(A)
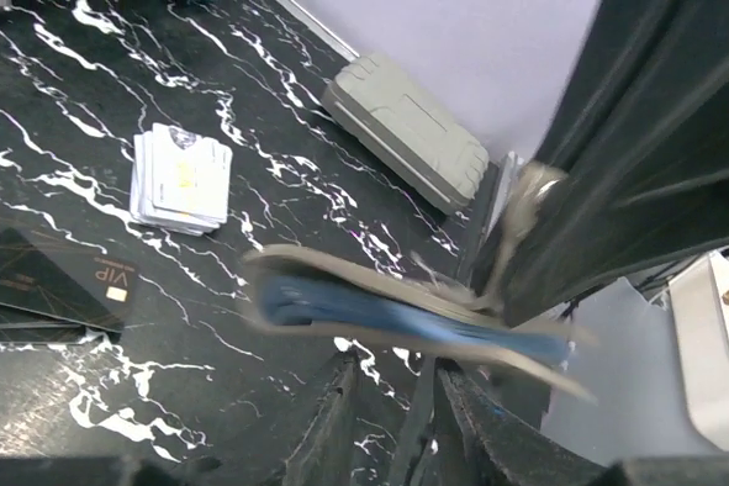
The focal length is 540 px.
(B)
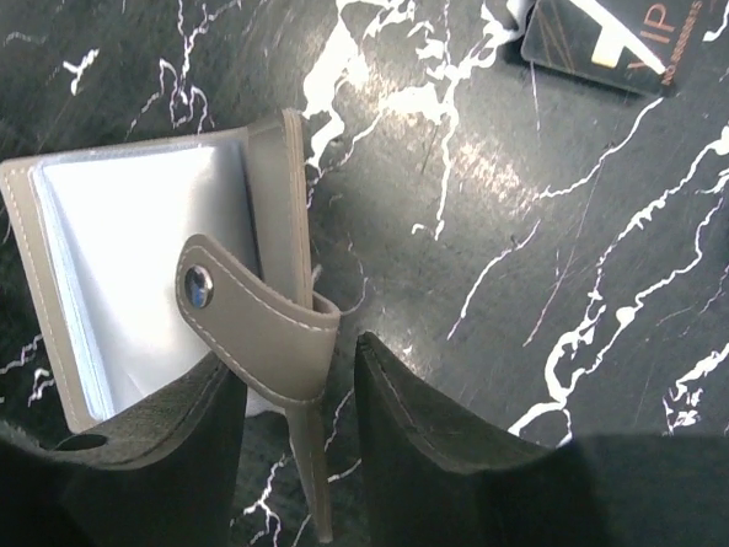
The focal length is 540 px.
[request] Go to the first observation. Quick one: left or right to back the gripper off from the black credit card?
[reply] right
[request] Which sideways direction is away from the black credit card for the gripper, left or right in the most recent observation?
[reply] left
